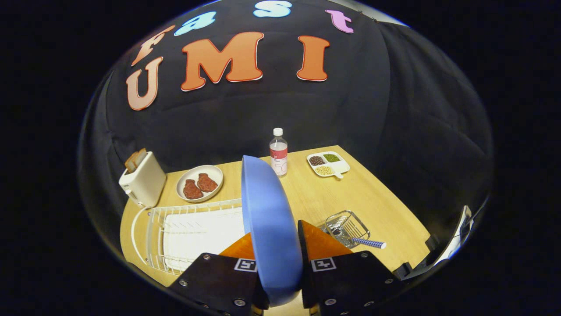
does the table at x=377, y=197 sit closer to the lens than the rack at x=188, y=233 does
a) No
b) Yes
a)
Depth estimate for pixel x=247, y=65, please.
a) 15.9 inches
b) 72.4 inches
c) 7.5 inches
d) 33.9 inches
a)
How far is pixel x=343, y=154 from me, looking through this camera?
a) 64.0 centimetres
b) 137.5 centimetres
a)
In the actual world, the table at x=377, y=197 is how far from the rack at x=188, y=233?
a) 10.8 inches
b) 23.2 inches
b)
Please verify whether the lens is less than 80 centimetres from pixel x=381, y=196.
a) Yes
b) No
a)
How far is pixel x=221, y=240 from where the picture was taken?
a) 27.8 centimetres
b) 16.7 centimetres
a)
